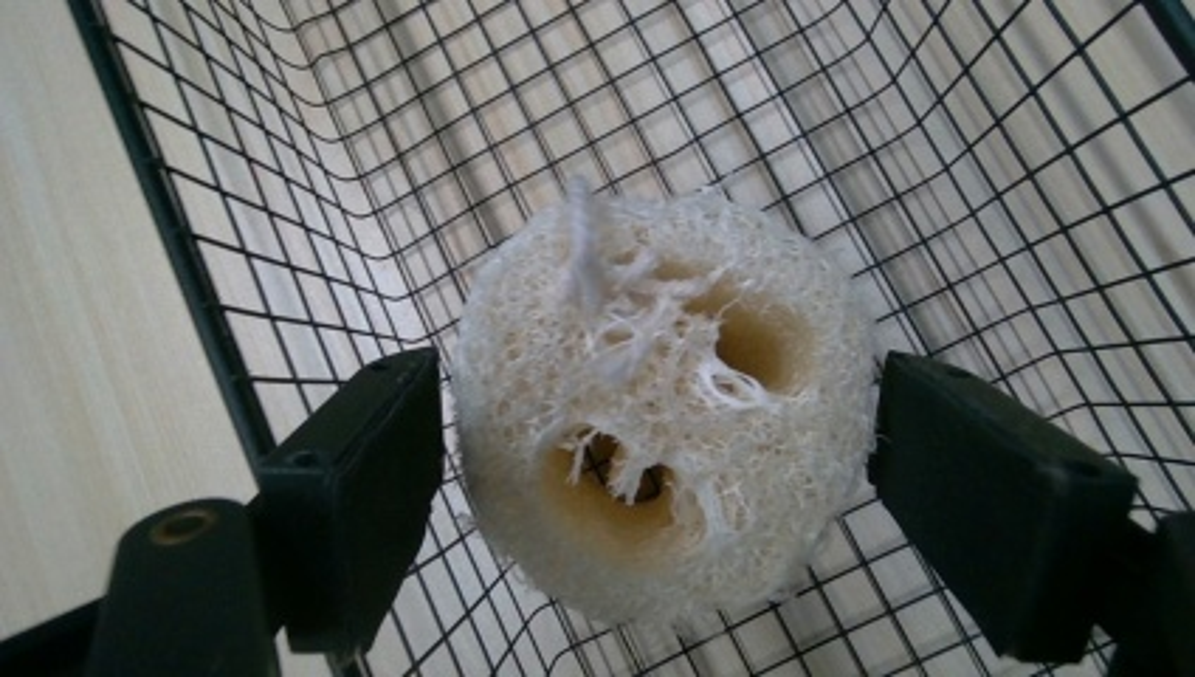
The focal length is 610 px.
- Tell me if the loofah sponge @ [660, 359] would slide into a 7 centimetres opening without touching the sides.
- yes
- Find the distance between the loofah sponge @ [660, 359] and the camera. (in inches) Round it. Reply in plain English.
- The distance between the lens and the loofah sponge @ [660, 359] is 3 inches.
